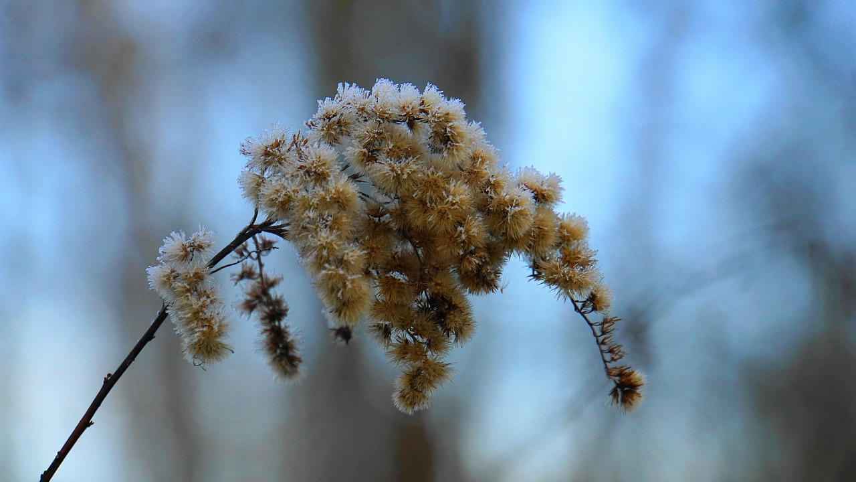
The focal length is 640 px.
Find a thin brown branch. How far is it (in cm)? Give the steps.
Position in the image: (142, 345)
Edges: (39, 478), (255, 213)
Size in the image = √((255 − 39)² + (478 − 213)²) = 342 px
Physical size ≈ 5.5 cm
Distance from the camera = focal length × physical size ÷ size in the image = 640 × 5.5 ÷ 342 = 10.3 cm
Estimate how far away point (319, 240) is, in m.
0.09
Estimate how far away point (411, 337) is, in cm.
10.5
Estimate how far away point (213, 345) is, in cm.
9.6
